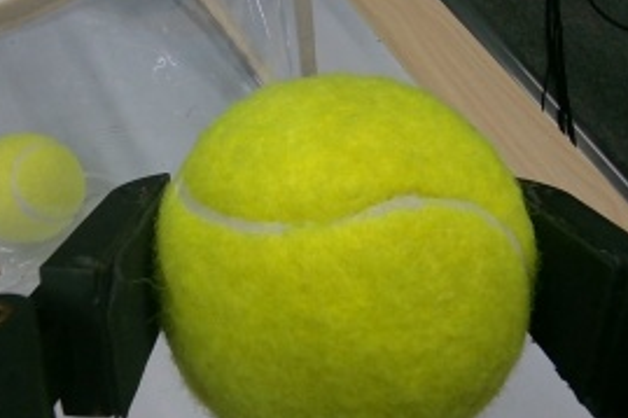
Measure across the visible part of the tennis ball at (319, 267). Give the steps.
Actual size ≈ 6.0 cm
Opposite edges: (159, 267), (535, 267)
Size in the image = 535 - 159 = 376 px
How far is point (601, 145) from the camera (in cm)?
118.0
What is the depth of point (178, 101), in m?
0.387
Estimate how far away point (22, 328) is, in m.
0.061
